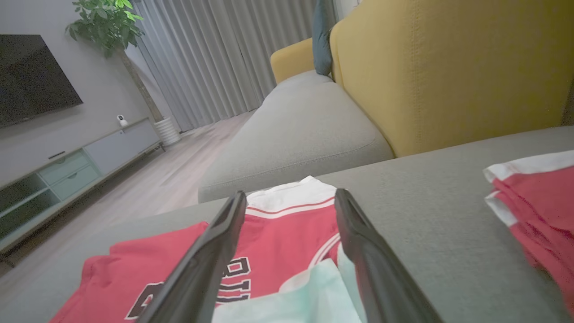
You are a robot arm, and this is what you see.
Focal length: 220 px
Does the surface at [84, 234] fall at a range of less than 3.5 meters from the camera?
yep
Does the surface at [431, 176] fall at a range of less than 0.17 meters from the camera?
nope
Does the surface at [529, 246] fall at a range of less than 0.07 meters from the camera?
nope
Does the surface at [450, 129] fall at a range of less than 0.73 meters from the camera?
yep
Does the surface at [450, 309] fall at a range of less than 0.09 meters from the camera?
nope
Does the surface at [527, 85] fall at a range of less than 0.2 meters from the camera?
nope
